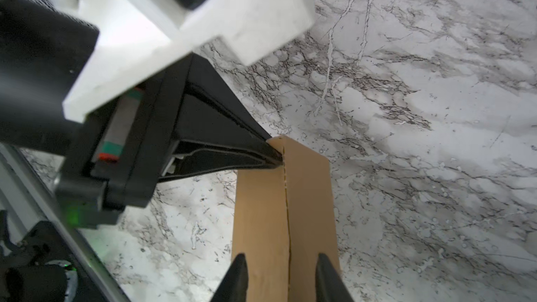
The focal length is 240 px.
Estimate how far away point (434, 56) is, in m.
0.352
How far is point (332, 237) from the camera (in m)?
0.162
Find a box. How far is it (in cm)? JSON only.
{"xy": [283, 215], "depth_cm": 14.4}
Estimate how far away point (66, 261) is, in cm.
31.0
